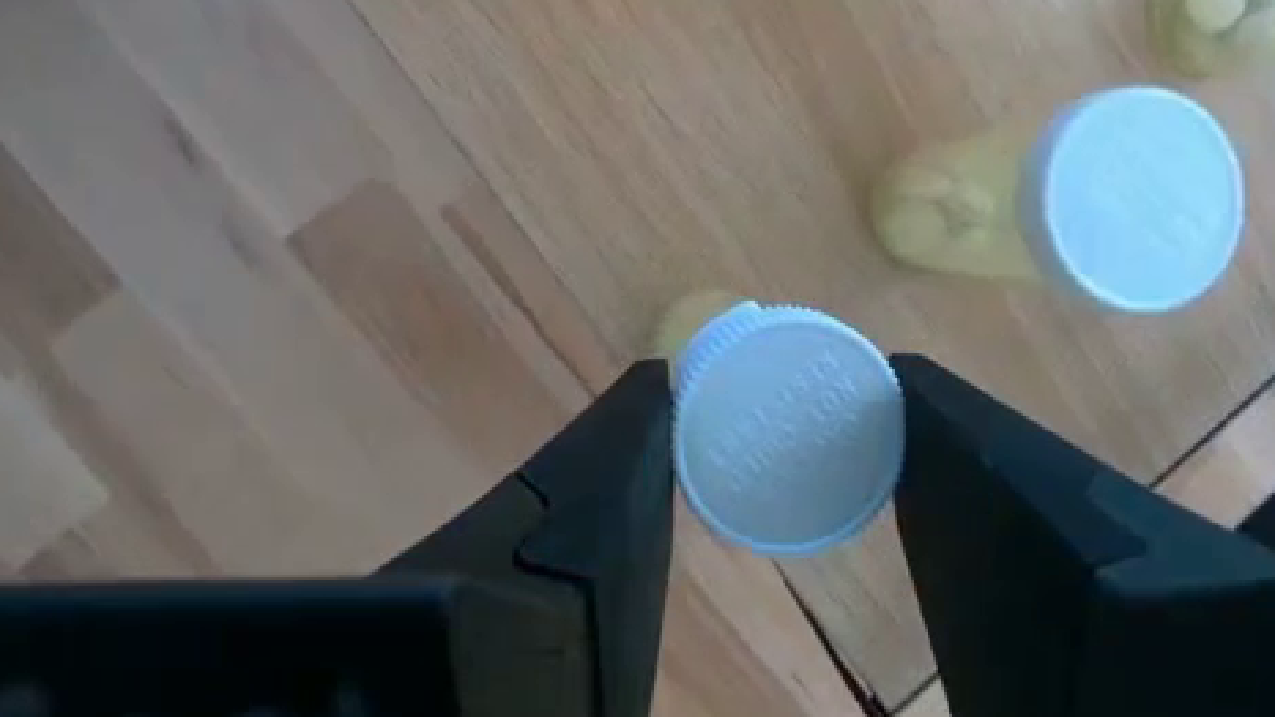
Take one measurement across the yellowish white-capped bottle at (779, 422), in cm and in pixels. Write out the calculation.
Actual span ≈ 2.7 cm
Edge pixels: (779, 305), (779, 556)
Apparent span = 556 − 305 = 251 px
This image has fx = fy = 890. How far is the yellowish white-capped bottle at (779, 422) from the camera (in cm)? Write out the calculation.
Distance = focal length × actual span ÷ apparent span = 890 × 2.7 ÷ 251 = 9.6 cm
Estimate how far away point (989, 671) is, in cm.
7.4
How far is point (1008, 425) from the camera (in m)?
0.084
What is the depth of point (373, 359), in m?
0.284
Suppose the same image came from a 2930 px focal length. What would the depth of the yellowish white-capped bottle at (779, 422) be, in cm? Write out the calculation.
Distance = focal length × actual span ÷ apparent span = 2930 × 2.7 ÷ 251 = 31.5 cm
